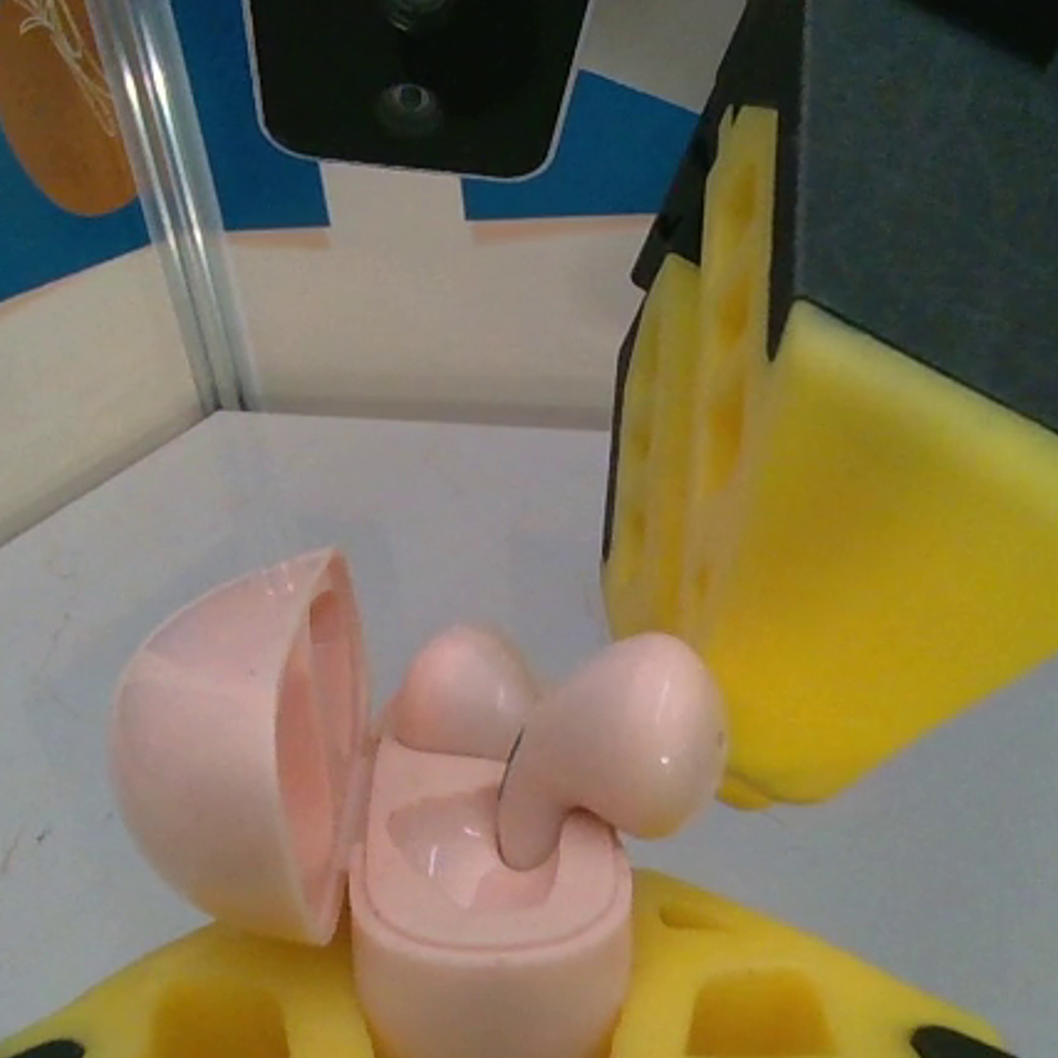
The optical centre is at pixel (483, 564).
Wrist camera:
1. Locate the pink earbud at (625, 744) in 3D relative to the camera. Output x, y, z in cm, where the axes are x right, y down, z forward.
(1.0, 1.3, 6.9)
